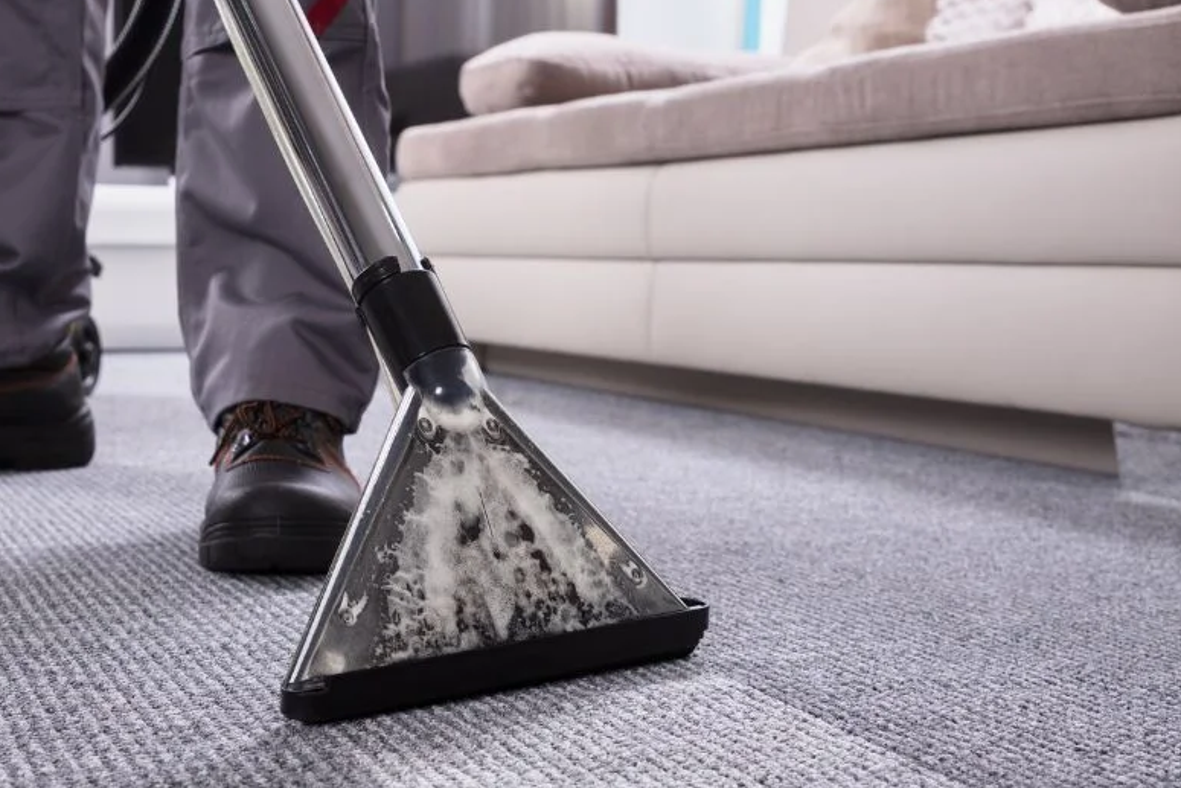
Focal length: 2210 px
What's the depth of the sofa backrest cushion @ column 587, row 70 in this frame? Relative to the camera, the sofa backrest cushion @ column 587, row 70 sits at a depth of 331 cm.
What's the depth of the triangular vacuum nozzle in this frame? Relative to the camera, the triangular vacuum nozzle sits at a depth of 135 cm.
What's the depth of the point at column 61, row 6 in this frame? Relative to the camera, the point at column 61, row 6 sits at a depth of 203 cm.
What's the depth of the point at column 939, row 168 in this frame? Relative to the camera, the point at column 939, row 168 sits at a depth of 236 cm.
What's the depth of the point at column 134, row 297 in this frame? Relative to the camera, the point at column 134, row 297 sits at a depth of 436 cm.
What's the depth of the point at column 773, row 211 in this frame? Relative to the camera, the point at column 773, row 211 sits at a depth of 263 cm.
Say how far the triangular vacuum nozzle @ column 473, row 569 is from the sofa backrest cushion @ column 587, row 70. The distance of the triangular vacuum nozzle @ column 473, row 569 from the sofa backrest cushion @ column 587, row 70 is about 208 cm.
